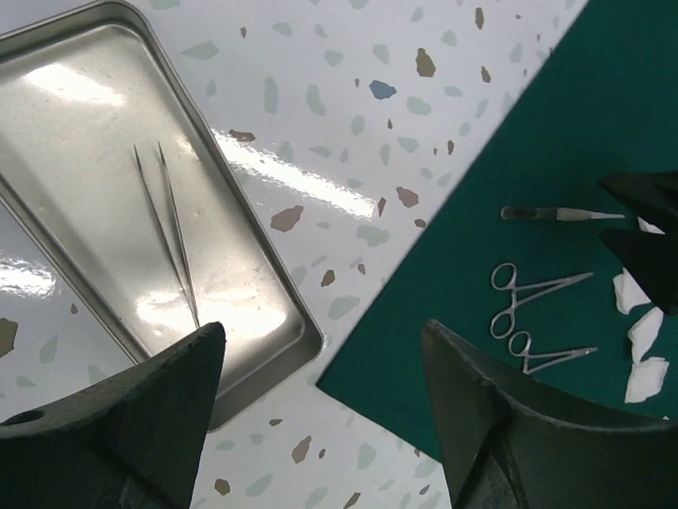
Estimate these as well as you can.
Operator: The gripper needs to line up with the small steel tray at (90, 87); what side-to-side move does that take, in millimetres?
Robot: In the left-right direction, the small steel tray at (90, 87) is displaced from the claw by 111 millimetres left.
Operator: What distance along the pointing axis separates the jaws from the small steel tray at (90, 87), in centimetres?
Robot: Measured along the approach axis, the fingertips are short of the small steel tray at (90, 87) by 10.8 centimetres.
